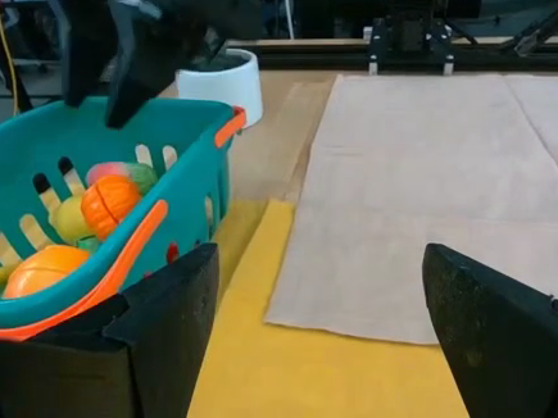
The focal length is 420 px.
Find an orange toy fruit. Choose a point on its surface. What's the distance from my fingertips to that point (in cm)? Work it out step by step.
Where the fingertips would meet: at (324, 264), depth ≈ 11.0 cm
Orange toy fruit: at (112, 194), depth ≈ 28.3 cm
Forward = object depth − fingertip depth = 28.3 − 11.0 = 17.3 cm
Right of the fingertips ≈ -12.9 cm
Down from the fingertips ≈ -1.7 cm
Total distance = √(forward² + right² + down²) = √(17.3² + (-12.9)² + (-1.7)²) = 21.6 cm
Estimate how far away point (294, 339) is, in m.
0.25
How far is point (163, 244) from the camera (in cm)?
22.9
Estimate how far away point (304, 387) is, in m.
0.22
